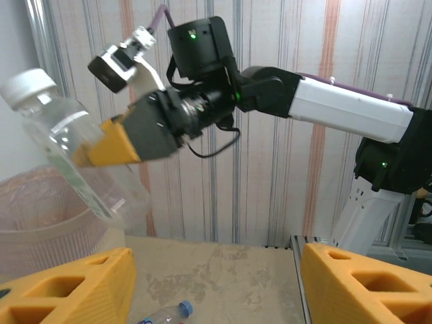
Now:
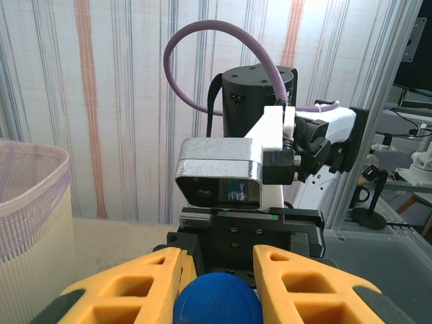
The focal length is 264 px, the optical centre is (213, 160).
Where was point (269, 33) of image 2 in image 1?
[305, 48]
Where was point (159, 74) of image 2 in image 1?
hidden
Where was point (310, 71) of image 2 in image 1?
[351, 80]
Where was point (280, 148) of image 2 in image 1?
moved
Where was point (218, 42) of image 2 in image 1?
[254, 60]
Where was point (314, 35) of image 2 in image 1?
[352, 44]
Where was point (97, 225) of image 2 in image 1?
[147, 242]
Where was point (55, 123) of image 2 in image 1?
hidden
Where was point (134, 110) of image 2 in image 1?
hidden
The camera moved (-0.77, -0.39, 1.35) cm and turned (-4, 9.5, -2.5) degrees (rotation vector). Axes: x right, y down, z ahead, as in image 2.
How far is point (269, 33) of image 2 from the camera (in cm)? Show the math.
Match in image 1: (305, 48)
Lens distortion: small
Without the rotation = (305, 48) rotated by (4, -9.5, 2.5) degrees = (265, 34)
Disparity in x = 265 - 269 = -4 px, too small to triangulate
Depth ≈ 66.0 cm
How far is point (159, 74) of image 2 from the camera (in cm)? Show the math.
Match in image 1: hidden, so can't triangulate
Depth ≈ 70.5 cm
